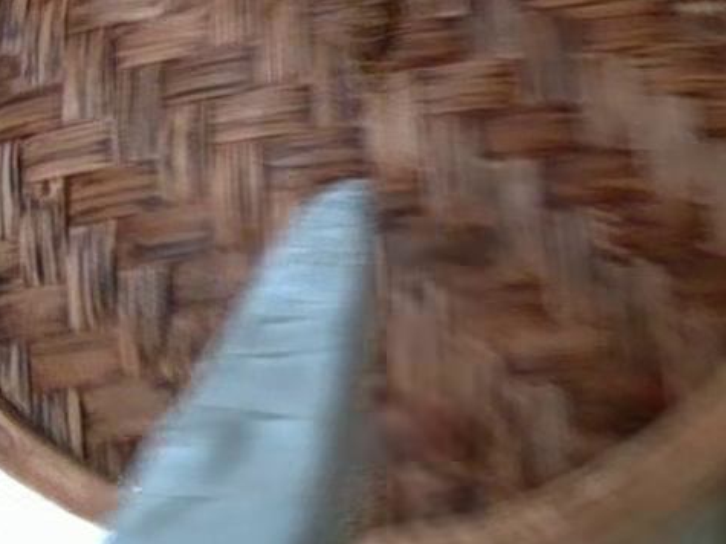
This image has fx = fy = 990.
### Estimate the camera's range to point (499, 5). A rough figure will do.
25 centimeters

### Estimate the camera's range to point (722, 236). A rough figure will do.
22 centimeters

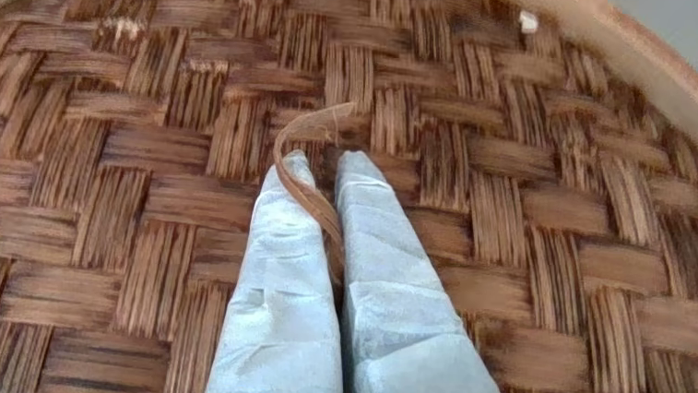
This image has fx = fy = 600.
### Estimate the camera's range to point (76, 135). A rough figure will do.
16 centimeters

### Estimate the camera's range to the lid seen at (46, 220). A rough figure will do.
15 centimeters

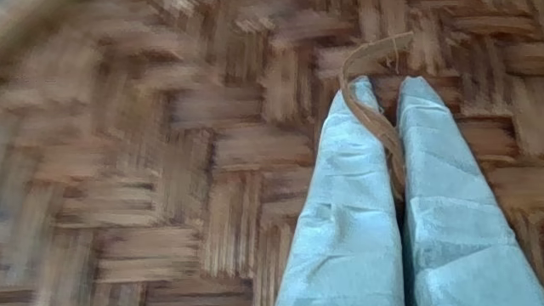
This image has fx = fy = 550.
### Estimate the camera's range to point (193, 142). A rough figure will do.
16 centimeters

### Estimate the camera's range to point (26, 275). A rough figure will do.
15 centimeters

